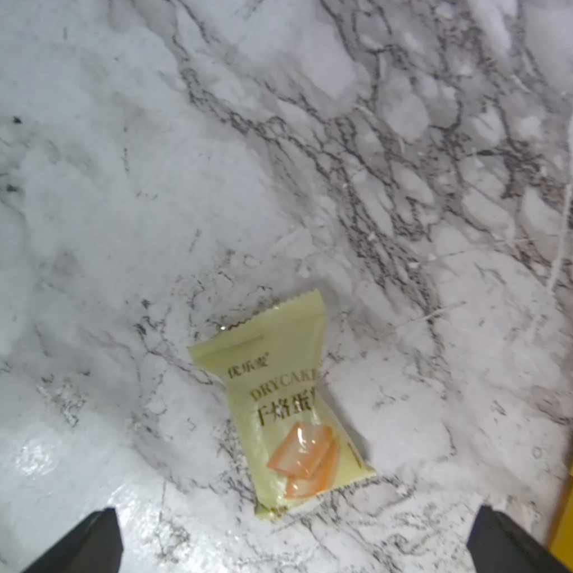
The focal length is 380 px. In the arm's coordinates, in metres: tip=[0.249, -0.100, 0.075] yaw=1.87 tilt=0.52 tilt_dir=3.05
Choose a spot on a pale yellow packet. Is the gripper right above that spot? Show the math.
Pale yellow packet: pixel (264, 355)
Spot straight below the gripper: (262, 456)
Error right in the picture ≈ 0.001 m
Error up in the picture ≈ 0.035 m
Picture right, in the arm's axes = (cos(yaw), sin(yaw)) = (cos(1.87), sin(1.87)) = (-0.295, 0.956)
Picture up, in the arm's axes = (-sin(yaw), cos(yaw)) = (-0.956, -0.295)
Move = error right × picture right + error up × picture up = 0.001 × (-0.295, 0.956) + 0.035 × (-0.956, -0.295) = (-0.034, -0.009) m
New position = tip + move = (0.249, -0.100) + (-0.034, -0.009) = (0.215, -0.109) m
Distance to move = √((-0.034)² + (-0.009)²) = 0.035 m
Lined up (within 0.02 m)? 0.035 ≥ 0.02, so no
